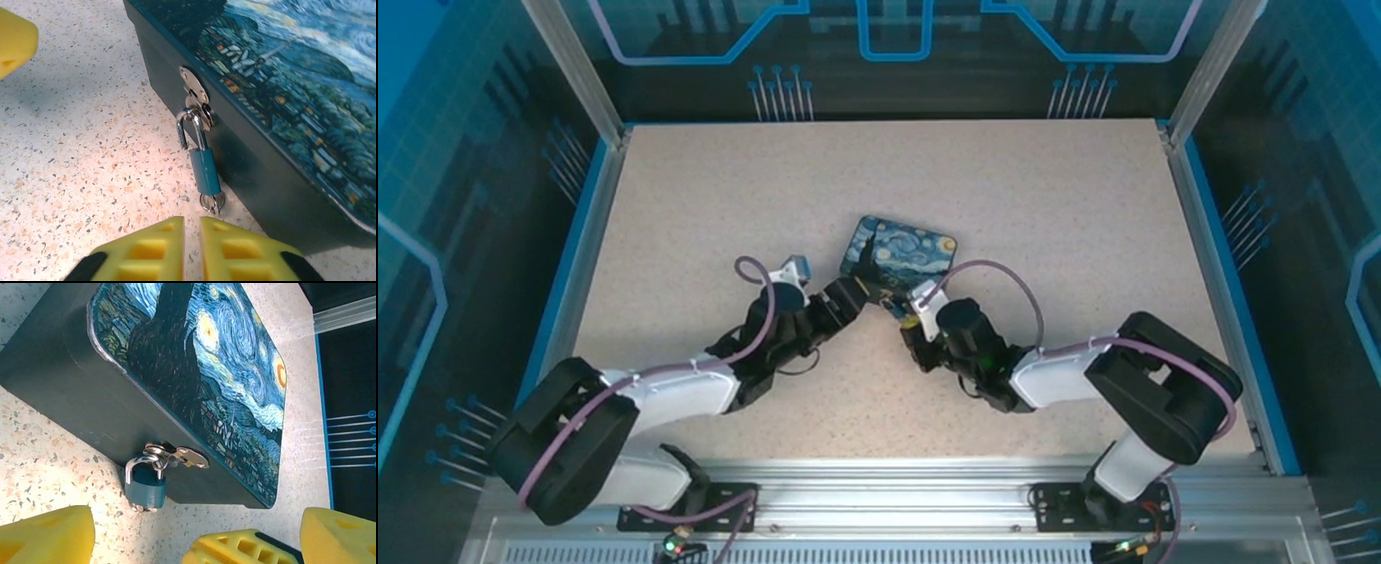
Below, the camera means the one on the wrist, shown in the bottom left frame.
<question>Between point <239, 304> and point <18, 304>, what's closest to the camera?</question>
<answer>Point <18, 304></answer>
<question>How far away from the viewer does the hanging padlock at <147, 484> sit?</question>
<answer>Approx. 0.184 m</answer>
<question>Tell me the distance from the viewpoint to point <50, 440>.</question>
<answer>Approx. 0.171 m</answer>
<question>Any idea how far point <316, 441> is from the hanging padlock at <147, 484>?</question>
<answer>Approx. 0.505 m</answer>
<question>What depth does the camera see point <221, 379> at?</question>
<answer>Approx. 0.174 m</answer>
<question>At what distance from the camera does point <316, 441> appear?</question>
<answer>Approx. 0.611 m</answer>
